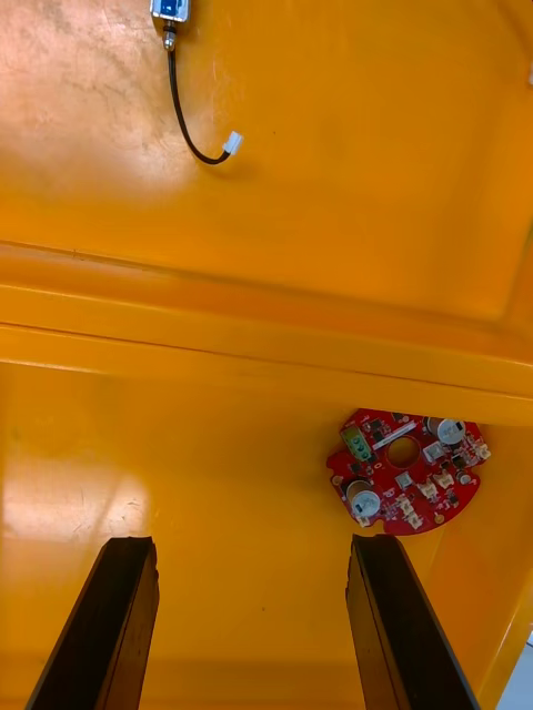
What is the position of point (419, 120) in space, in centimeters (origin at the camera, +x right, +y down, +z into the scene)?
(7.9, -10.9, 21.0)

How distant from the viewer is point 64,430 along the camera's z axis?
0.793 feet

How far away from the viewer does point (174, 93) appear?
19.6 cm

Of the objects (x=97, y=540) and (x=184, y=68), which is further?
(x=97, y=540)

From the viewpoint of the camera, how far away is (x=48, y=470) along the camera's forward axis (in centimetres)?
24.8

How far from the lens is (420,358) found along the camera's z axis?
0.582ft

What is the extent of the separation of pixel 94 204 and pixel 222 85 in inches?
3.20

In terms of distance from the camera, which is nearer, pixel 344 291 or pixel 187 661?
pixel 344 291

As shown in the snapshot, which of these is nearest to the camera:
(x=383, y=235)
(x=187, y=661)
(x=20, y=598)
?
(x=383, y=235)

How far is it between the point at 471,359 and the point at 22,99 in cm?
22.6

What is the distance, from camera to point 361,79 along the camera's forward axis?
20.3cm

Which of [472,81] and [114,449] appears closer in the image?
[472,81]

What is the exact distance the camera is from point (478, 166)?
0.721ft

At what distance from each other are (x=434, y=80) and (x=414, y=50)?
0.054 ft

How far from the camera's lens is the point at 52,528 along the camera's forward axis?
0.26 meters

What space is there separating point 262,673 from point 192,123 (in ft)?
1.18

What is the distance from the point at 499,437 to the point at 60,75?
295 mm

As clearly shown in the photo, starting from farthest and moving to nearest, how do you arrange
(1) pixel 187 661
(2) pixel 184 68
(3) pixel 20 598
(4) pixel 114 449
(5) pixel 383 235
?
1. (1) pixel 187 661
2. (3) pixel 20 598
3. (4) pixel 114 449
4. (5) pixel 383 235
5. (2) pixel 184 68

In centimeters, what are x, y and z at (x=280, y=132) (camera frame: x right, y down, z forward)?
(1.2, -10.1, 20.7)

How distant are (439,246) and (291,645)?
284 mm

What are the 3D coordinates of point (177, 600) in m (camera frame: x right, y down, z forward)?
(-0.052, 0.168, 0.284)

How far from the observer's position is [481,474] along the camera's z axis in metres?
0.26

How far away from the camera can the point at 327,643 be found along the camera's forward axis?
12.11 inches
